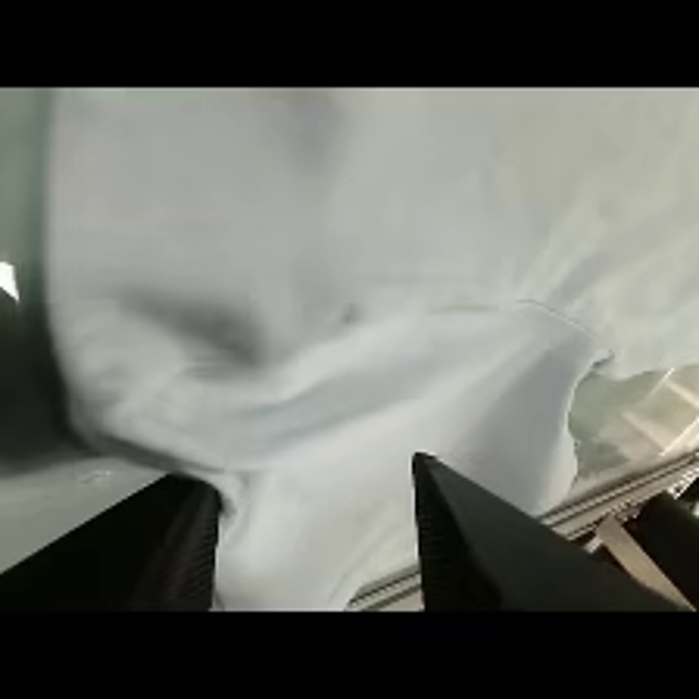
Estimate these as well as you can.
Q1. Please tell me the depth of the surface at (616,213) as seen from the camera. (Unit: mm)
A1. 219

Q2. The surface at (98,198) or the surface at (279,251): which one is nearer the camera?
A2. surface at (98,198)

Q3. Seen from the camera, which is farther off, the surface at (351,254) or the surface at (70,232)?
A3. surface at (351,254)

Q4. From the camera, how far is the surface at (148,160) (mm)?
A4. 111

